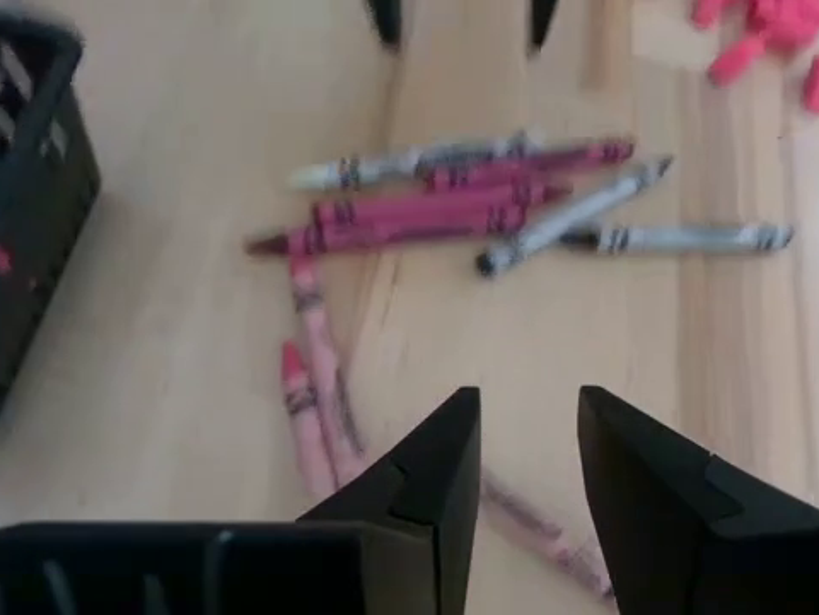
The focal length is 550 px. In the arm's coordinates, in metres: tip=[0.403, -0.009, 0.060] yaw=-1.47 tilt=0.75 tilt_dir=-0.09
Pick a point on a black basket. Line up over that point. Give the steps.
Black basket: at (17, 161)
Going straight down, the gripper lands at: (477, 449)
Gap right in the image ≈ -0.112 m
Gap up in the image ≈ 0.051 m
Image right, in the arm's axes = (cos(yaw), sin(yaw)) = (cos(-1.47), sin(-1.47)) = (0.101, -0.995)
Image up, in the arm's axes = (-sin(yaw), cos(yaw)) = (0.995, 0.101)
Move = gap right × image right + gap up × image up = -0.112 × (0.101, -0.995) + 0.051 × (0.995, 0.101) = (0.039, 0.117) m
Target = tip + move = (0.403, -0.009) + (0.039, 0.117) = (0.442, 0.108) m
Distance to move = √(0.039² + 0.117²) = 0.123 m
Already lined up (within 0.02 m)? 0.123 ≥ 0.02, so no
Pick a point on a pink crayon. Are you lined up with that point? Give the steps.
Pink crayon: at (313, 460)
Going straight down, the gripper lands at: (477, 449)
Gap right in the image ≈ -0.048 m
Gap up in the image ≈ -0.005 m
Image right, in the arm's axes = (cos(yaw), sin(yaw)) = (cos(-1.47), sin(-1.47)) = (0.101, -0.995)
Image up, in the arm's axes = (-sin(yaw), cos(yaw)) = (0.995, 0.101)
Move = gap right × image right + gap up × image up = -0.048 × (0.101, -0.995) + (-0.005) × (0.995, 0.101) = (-0.010, 0.047) m
Target = tip + move = (0.403, -0.009) + (-0.010, 0.047) = (0.393, 0.038) m
Distance to move = √((-0.010)² + 0.047²) = 0.048 m
Lined up (within 0.02 m)? 0.048 ≥ 0.02, so no
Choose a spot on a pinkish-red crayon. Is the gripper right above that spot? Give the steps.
Pinkish-red crayon: at (526, 190)
Going straight down, the gripper lands at: (477, 449)
Gap right in the image ≈ 0.016 m
Gap up in the image ≈ 0.089 m
Image right, in the arm's axes = (cos(yaw), sin(yaw)) = (cos(-1.47), sin(-1.47)) = (0.101, -0.995)
Image up, in the arm's axes = (-sin(yaw), cos(yaw)) = (0.995, 0.101)
Move = gap right × image right + gap up × image up = 0.016 × (0.101, -0.995) + 0.089 × (0.995, 0.101) = (0.090, -0.007) m
Target = tip + move = (0.403, -0.009) + (0.090, -0.007) = (0.493, -0.016) m
Distance to move = √(0.090² + (-0.007)²) = 0.090 m
Lined up (within 0.02 m)? 0.090 ≥ 0.02, so no
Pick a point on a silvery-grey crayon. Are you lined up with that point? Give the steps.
Silvery-grey crayon: at (575, 214)
Going straight down, the gripper lands at: (477, 449)
Gap right in the image ≈ 0.033 m
Gap up in the image ≈ 0.081 m
Image right, in the arm's axes = (cos(yaw), sin(yaw)) = (cos(-1.47), sin(-1.47)) = (0.101, -0.995)
Image up, in the arm's axes = (-sin(yaw), cos(yaw)) = (0.995, 0.101)
Move = gap right × image right + gap up × image up = 0.033 × (0.101, -0.995) + 0.081 × (0.995, 0.101) = (0.084, -0.025) m
Target = tip + move = (0.403, -0.009) + (0.084, -0.025) = (0.487, -0.034) m
Distance to move = √(0.084² + (-0.025)²) = 0.088 m
Lined up (within 0.02 m)? 0.088 ≥ 0.02, so no
